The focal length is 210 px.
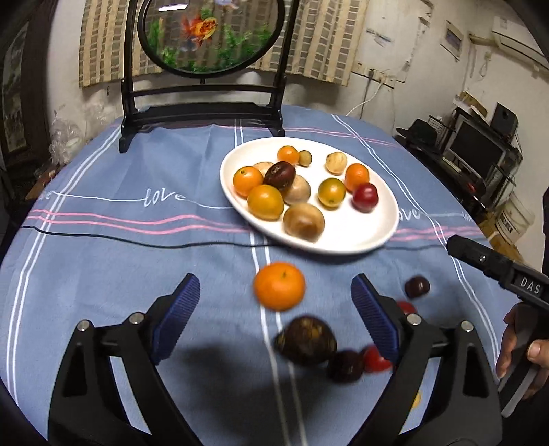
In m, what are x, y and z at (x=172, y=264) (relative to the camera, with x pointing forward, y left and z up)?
(0.186, 0.100, -0.046)

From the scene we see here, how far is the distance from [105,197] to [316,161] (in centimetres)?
34.8

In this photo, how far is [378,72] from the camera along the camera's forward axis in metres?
0.918

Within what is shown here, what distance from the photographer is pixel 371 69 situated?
908 millimetres

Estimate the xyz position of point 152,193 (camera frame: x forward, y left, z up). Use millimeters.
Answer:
(241, 159, 31)

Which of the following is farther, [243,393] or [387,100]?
[387,100]

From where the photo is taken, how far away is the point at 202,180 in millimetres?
286

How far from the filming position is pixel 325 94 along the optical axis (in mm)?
1003

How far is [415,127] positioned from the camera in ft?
3.263

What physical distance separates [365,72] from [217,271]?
1286mm

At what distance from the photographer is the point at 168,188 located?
25.0 centimetres

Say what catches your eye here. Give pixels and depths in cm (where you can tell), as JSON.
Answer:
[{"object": "monitor", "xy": [480, 151]}, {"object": "dark plum", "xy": [345, 365], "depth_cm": 12.5}, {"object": "thin black cable", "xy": [137, 243]}, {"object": "red tomato", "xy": [375, 358], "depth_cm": 12.8}, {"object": "black stand", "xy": [202, 113], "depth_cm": 40.3}, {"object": "brown fruit", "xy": [305, 339], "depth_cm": 13.8}]

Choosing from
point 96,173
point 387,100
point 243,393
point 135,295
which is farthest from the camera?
point 387,100

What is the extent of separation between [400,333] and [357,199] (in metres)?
0.235

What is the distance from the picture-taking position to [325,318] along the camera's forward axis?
17.5cm

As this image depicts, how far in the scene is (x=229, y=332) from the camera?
0.152 meters

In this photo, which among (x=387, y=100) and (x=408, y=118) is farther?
(x=408, y=118)

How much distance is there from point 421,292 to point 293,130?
422 mm
